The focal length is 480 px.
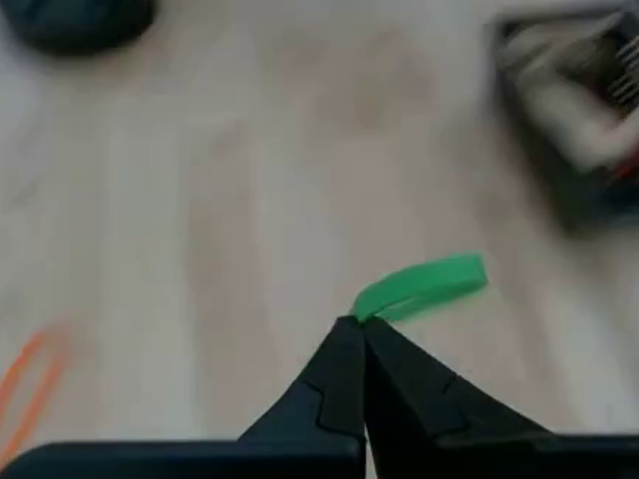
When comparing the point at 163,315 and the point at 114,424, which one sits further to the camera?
the point at 163,315

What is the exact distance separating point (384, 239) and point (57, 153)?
226 millimetres

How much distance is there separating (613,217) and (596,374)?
0.280 feet

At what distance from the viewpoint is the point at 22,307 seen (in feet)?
0.885

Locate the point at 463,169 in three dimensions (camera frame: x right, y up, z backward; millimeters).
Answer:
(95, 46, -321)

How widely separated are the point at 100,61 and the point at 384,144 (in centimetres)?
22.3

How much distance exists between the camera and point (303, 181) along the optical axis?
0.314m

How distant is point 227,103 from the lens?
343mm

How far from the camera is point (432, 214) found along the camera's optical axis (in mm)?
304

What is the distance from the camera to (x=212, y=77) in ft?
1.163

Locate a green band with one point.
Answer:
(420,289)

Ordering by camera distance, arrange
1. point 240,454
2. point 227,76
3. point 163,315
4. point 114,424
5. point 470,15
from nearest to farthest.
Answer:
point 240,454 → point 114,424 → point 163,315 → point 227,76 → point 470,15

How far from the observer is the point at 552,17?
0.317 m

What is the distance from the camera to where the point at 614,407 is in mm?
252

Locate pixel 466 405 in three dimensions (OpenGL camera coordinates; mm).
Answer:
(20, -22, -65)

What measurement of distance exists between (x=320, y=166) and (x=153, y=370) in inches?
6.38

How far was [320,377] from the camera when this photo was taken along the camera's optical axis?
7.4cm

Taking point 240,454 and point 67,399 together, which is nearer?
point 240,454
